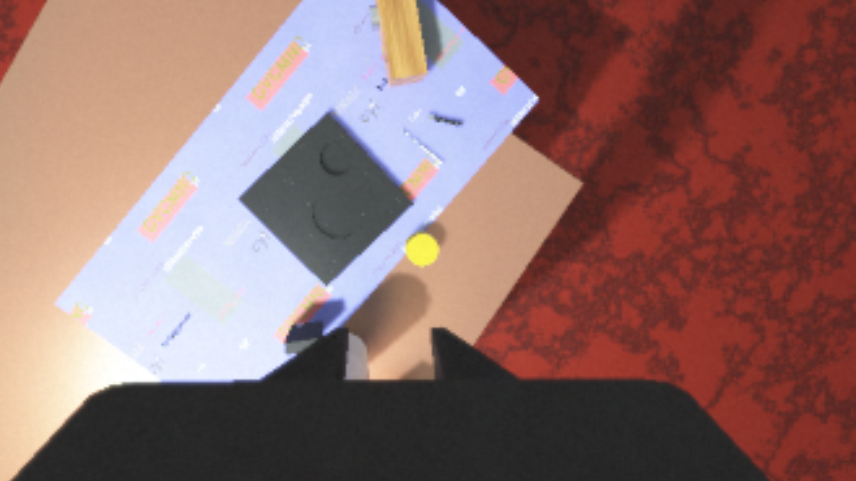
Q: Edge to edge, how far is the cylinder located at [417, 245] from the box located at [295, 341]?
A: around 0.111 metres
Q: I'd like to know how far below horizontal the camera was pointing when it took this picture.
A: around 78°
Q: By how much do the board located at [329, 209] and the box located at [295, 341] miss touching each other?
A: around 0.038 metres
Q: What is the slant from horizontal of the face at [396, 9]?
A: around 1°
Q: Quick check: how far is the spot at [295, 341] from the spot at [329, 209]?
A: around 0.132 metres
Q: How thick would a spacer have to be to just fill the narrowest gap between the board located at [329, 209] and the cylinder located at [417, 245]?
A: around 0.022 metres
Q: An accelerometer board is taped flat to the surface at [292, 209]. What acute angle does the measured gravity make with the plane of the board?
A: around 90°
